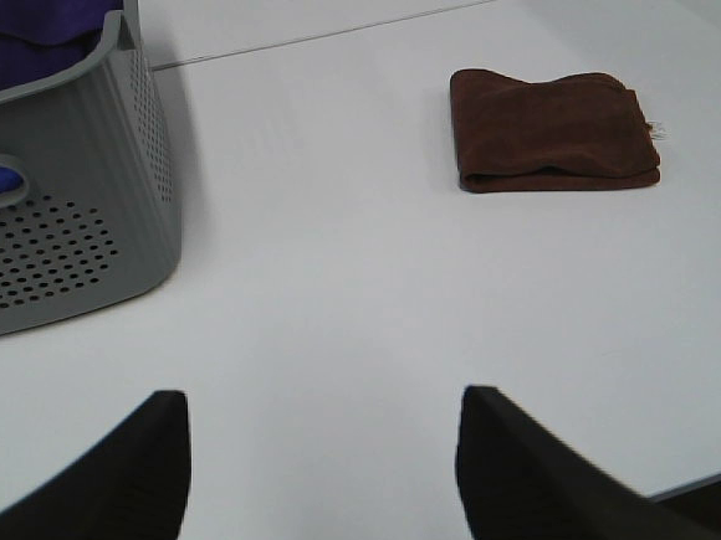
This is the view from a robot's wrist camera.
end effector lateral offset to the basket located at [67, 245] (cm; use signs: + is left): 16.2
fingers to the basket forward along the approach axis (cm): 28.5
